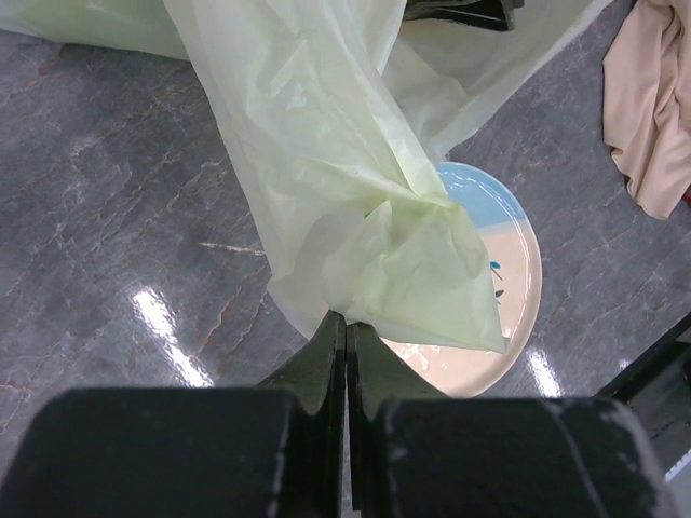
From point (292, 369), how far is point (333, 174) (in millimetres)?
76

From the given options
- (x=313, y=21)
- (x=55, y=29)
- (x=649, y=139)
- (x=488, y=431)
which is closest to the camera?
(x=488, y=431)

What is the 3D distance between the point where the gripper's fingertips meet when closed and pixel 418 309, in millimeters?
35

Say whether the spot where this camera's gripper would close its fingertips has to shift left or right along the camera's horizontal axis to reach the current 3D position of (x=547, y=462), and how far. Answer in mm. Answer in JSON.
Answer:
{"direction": "right", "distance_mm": 16}

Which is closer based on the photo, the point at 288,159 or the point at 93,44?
the point at 288,159

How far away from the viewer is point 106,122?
0.905ft

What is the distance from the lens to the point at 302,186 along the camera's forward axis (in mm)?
149

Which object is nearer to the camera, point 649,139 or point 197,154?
point 197,154

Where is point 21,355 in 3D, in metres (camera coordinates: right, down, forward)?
(-0.213, 0.061, 0.269)

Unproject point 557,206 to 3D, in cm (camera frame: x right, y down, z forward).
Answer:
(20.1, -5.2, 41.0)

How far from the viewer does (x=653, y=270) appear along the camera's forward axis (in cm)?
46.4

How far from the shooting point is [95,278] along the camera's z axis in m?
0.280

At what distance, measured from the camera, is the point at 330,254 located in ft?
0.467

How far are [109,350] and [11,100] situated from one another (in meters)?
0.168

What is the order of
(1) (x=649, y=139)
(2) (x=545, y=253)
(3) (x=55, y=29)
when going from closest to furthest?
(3) (x=55, y=29) < (2) (x=545, y=253) < (1) (x=649, y=139)

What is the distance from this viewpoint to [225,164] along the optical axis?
0.303 m

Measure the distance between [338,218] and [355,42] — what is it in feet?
0.198

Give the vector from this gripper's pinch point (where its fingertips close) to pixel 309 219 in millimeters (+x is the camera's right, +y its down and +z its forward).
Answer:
(-14, -33, 4)

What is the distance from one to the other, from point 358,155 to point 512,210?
0.273 m

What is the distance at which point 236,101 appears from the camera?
0.147 meters

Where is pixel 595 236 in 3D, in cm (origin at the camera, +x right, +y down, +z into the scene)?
(25.0, -2.4, 43.0)

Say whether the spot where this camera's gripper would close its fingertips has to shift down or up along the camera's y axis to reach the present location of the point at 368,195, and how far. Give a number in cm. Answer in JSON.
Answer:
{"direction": "up", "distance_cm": 4.0}

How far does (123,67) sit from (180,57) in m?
0.037

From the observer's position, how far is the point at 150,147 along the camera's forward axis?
0.286 meters

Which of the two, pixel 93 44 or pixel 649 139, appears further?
pixel 649 139

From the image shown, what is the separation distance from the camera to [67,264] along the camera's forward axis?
274 millimetres

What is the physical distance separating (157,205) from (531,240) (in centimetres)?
31.6
